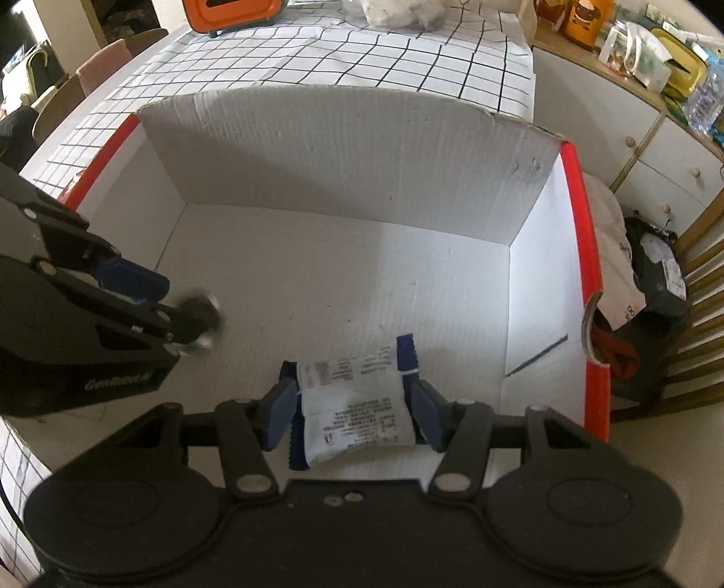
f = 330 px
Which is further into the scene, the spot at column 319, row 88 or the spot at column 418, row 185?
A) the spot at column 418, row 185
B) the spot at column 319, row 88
A) the spot at column 418, row 185
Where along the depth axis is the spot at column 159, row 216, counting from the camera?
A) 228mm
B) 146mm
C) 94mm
A) 228mm
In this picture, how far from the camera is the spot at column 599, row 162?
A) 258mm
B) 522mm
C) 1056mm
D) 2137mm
B) 522mm
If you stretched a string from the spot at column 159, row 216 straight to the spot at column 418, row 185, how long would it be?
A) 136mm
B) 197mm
B) 197mm
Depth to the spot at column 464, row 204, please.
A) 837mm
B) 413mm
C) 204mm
C) 204mm
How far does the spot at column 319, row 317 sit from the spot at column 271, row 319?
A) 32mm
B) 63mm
A) 32mm
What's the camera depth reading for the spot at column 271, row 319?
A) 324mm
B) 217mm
B) 217mm
